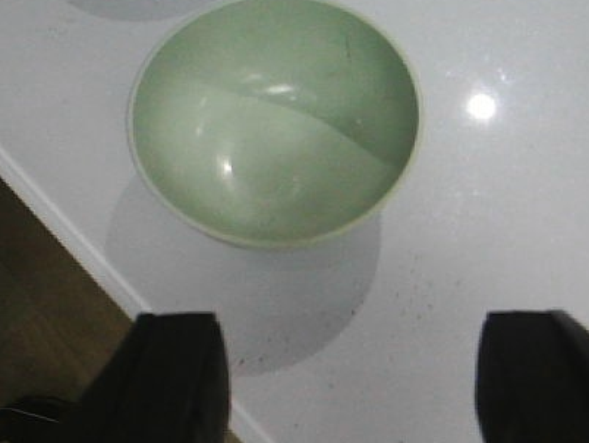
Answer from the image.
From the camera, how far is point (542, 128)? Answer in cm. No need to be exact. about 39 centimetres
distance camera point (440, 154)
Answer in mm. about 381 millimetres
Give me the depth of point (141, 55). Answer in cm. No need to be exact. about 41 centimetres
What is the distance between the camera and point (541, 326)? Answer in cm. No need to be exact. about 10 centimetres
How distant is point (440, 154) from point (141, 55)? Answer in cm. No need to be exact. about 18 centimetres
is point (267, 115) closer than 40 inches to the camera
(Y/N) Y
